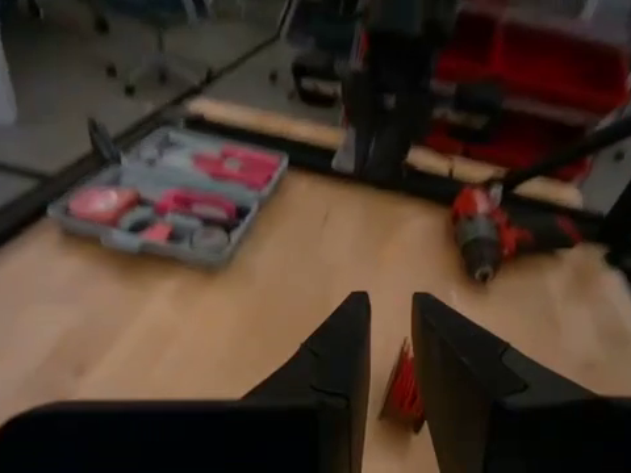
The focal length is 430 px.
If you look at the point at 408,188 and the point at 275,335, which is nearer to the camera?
the point at 275,335

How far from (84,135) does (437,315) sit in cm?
254.5

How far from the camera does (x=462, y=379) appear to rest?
0.068 meters

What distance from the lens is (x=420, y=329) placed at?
9.2cm

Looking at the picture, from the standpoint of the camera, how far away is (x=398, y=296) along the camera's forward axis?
0.474m

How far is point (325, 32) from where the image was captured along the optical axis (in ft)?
9.352

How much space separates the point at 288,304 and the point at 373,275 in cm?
11.2

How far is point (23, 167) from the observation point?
1.986m

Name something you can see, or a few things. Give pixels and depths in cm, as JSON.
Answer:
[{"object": "spool", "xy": [400, 385], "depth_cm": 35.3}]

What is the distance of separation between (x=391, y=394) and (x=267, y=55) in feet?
12.726

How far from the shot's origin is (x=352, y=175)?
659 millimetres

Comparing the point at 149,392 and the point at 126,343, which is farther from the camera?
the point at 126,343

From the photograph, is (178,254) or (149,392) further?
(178,254)

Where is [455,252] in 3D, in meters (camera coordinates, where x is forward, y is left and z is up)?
(0.551, -0.186, -0.022)

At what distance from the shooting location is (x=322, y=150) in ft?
2.304

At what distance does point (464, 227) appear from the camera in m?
0.533

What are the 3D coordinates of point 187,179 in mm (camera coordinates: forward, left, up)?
(571, 165, 74)

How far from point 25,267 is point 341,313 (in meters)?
0.460
